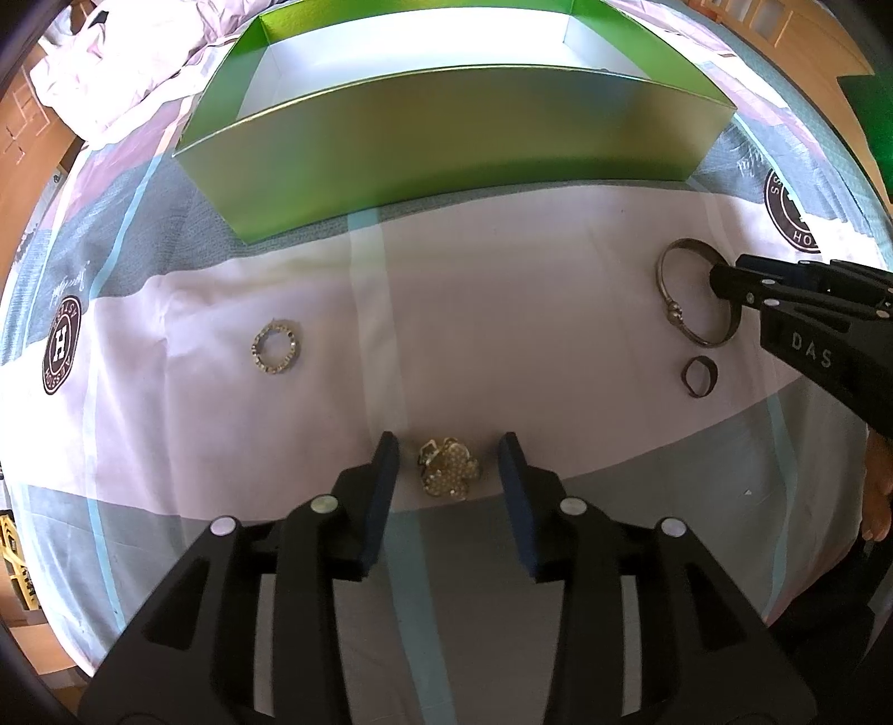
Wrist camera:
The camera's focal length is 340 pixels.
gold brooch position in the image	(450, 467)
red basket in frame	no
